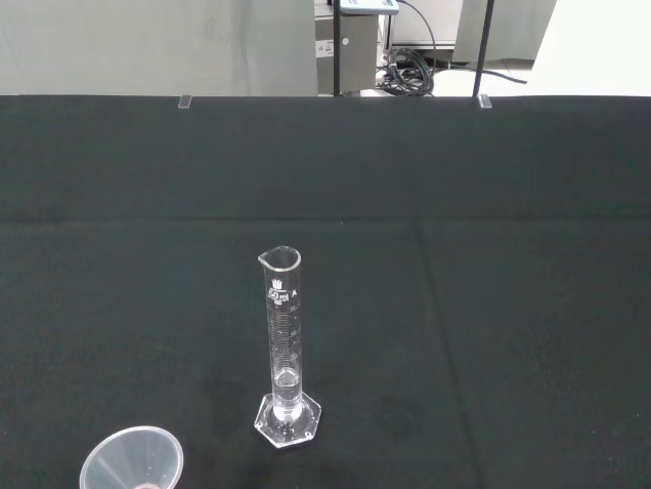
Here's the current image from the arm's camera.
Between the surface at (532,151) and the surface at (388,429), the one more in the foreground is the surface at (388,429).
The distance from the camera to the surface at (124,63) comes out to 167.9 centimetres.
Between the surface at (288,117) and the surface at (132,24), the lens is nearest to the surface at (288,117).
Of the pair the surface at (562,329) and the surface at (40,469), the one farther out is the surface at (562,329).
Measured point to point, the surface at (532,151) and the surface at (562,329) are 36.0 centimetres apart.
